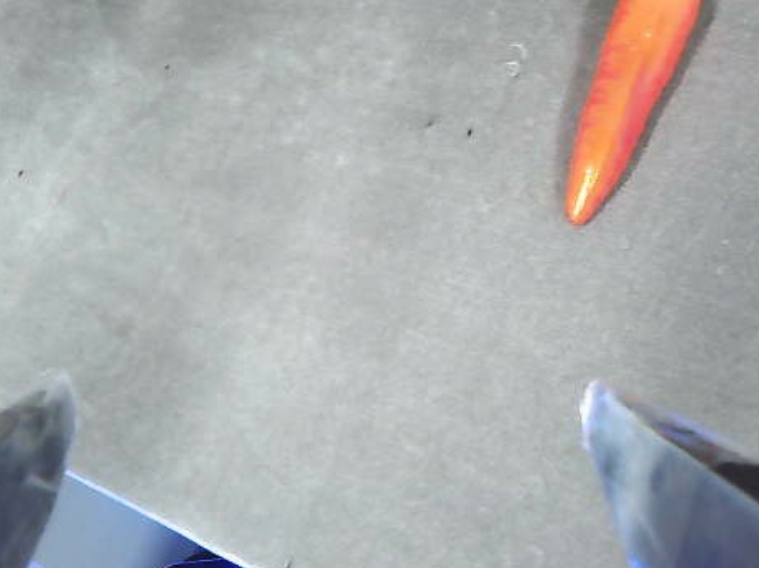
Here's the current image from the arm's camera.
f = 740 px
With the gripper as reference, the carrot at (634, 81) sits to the right.
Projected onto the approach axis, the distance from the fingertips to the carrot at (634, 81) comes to 25.7 cm.
